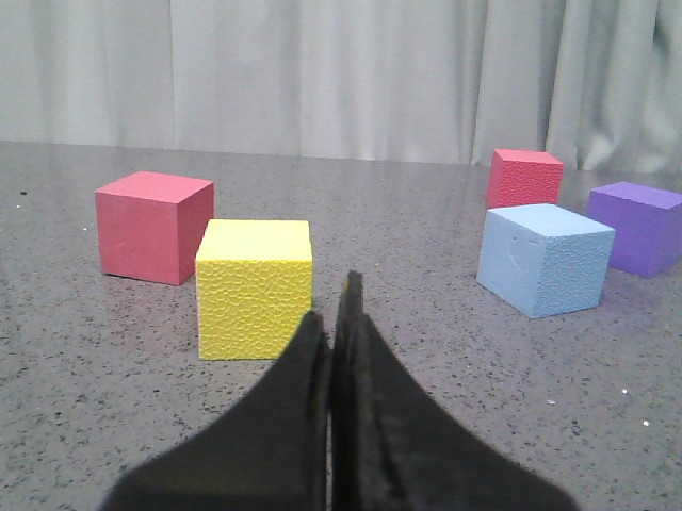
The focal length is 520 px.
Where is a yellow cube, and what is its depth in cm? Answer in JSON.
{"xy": [254, 263], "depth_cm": 26.8}
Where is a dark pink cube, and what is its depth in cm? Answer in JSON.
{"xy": [155, 215], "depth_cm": 35.1}
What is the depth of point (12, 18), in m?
0.722
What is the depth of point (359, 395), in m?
0.080
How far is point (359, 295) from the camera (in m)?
0.114
